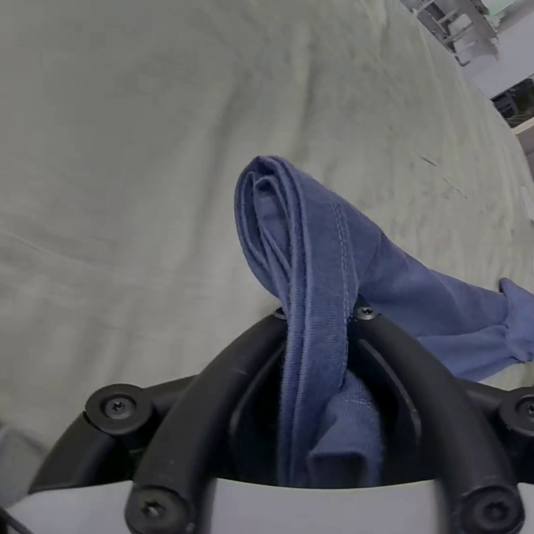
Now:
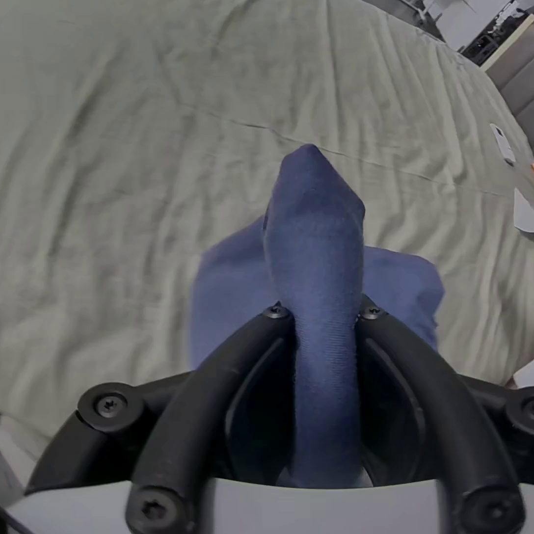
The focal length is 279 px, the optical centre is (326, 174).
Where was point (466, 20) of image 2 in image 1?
[493, 75]
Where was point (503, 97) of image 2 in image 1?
[528, 163]
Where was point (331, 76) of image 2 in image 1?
[448, 126]
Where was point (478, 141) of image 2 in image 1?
[516, 202]
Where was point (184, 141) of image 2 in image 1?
[390, 168]
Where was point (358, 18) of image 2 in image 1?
[447, 66]
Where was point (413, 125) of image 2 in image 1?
[489, 182]
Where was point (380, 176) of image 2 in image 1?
[480, 223]
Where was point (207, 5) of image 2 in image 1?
[360, 18]
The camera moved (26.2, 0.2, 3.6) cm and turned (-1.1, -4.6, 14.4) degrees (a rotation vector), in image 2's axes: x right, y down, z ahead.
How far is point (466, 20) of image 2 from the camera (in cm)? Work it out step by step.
Match in image 1: (493, 75)
Lens distortion: too large to triangulate
Depth ≈ 252.7 cm
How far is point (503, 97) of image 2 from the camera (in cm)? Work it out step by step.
Match in image 1: (528, 163)
Lens distortion: too large to triangulate
Depth ≈ 103.1 cm
